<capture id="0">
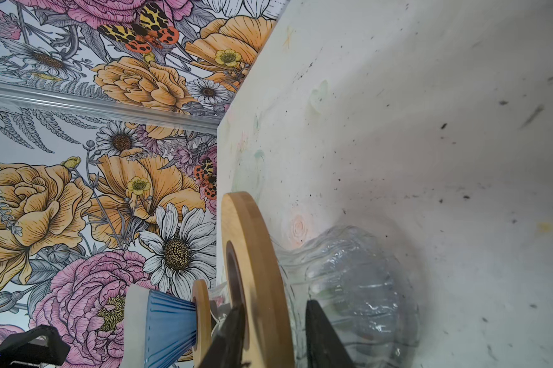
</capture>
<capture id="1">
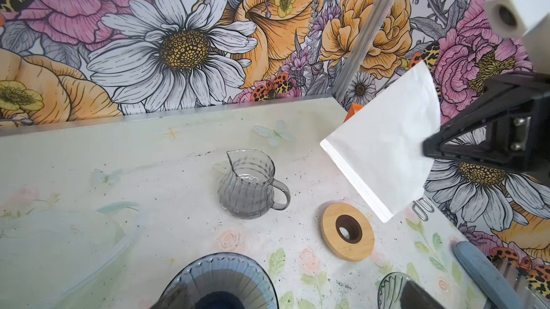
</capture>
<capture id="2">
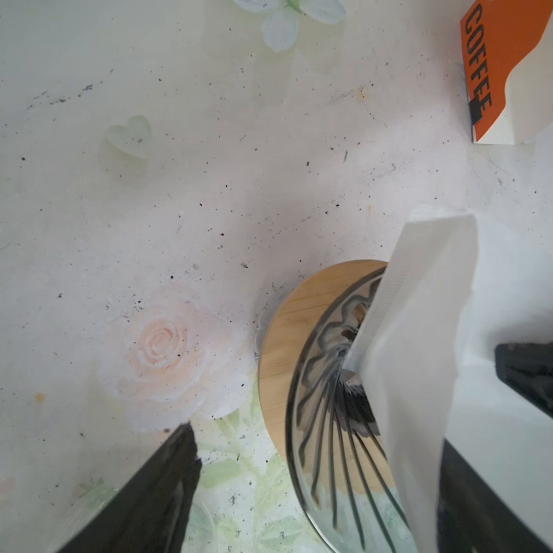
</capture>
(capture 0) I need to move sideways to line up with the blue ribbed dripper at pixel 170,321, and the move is 118 millimeters left.
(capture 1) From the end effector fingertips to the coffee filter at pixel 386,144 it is 167 millimeters.
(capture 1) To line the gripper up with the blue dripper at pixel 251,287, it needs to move 42 millimeters left.
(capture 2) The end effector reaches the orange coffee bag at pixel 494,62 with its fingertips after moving 174 millimeters right, 115 millimeters up and 266 millimeters forward.
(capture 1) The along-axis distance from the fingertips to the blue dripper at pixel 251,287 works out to 75 millimeters.
